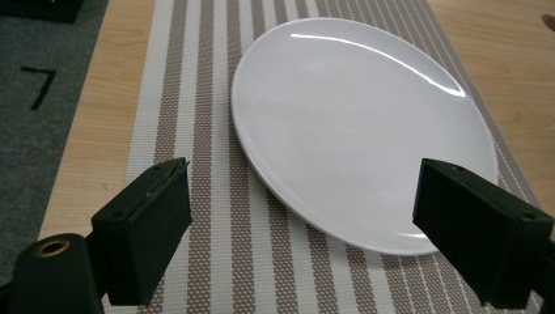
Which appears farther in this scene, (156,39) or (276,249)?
(156,39)

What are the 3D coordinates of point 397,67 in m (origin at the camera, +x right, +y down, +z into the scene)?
(0.106, -0.080, 0.250)

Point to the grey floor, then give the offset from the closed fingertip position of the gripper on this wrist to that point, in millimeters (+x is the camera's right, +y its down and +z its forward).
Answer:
[25, 151], offset (-723, -25, 684)

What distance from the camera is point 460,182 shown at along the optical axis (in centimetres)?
7.6

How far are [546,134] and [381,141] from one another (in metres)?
0.19

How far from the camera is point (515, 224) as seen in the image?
6.1 centimetres

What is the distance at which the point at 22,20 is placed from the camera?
100.9 cm

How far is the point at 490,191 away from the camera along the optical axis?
0.07 meters

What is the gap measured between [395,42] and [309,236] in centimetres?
19.3

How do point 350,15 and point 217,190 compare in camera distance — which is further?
point 350,15

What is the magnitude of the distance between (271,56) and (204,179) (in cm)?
10.9

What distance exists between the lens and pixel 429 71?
249 millimetres

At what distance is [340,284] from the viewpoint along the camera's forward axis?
6.29 inches

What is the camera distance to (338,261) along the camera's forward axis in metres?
0.17

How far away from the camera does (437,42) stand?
0.994 ft

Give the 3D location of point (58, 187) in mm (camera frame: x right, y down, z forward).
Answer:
(-119, 16, 152)

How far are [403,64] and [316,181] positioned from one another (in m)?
0.15
